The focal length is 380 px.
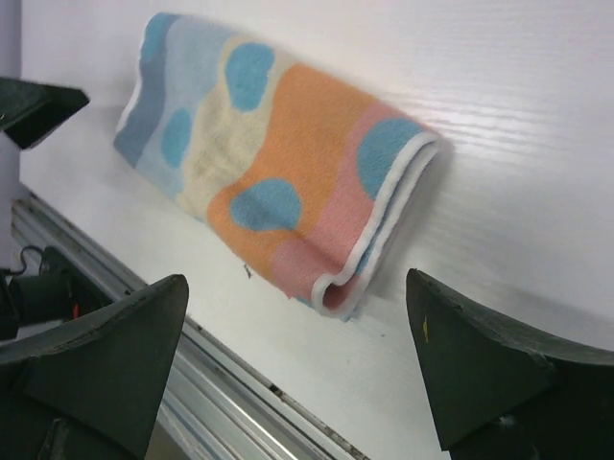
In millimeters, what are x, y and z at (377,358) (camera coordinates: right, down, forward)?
(39, 72, 210)

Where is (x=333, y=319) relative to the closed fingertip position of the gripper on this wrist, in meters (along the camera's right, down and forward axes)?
(0.021, 0.035, 0.079)

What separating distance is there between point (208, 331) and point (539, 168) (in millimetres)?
258

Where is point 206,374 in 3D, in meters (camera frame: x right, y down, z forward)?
(-0.083, 0.120, 0.311)

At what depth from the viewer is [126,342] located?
0.098 metres

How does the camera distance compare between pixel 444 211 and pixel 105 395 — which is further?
pixel 444 211

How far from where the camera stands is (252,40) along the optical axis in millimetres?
245

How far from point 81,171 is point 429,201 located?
0.437 m

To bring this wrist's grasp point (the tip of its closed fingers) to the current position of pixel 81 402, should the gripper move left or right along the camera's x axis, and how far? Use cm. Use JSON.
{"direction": "left", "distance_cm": 4.3}

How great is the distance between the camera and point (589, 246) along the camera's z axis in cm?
14.7

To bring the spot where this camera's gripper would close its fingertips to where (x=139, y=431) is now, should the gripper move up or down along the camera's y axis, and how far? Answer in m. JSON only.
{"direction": "down", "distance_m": 0.038}

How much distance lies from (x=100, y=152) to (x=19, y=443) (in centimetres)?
41.9

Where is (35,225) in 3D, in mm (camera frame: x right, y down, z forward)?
(-417, -6, 575)

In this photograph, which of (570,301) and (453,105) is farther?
(453,105)

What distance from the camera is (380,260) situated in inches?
7.95

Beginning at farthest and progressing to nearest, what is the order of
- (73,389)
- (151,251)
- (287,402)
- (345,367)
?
(151,251) → (287,402) → (345,367) → (73,389)

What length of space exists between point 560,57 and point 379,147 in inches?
3.16

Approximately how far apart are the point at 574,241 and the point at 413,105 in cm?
9.5

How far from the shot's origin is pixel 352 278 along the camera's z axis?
20.0 cm

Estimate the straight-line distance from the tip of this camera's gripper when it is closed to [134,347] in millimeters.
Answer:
64

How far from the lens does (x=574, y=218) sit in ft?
0.490

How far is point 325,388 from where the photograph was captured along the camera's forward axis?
233mm

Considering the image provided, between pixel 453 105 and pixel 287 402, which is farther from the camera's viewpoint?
pixel 287 402

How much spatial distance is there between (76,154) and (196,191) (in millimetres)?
297

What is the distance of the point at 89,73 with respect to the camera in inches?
16.97

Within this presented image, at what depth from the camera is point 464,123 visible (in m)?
0.174

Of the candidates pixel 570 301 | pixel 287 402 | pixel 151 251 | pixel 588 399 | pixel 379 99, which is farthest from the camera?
pixel 151 251
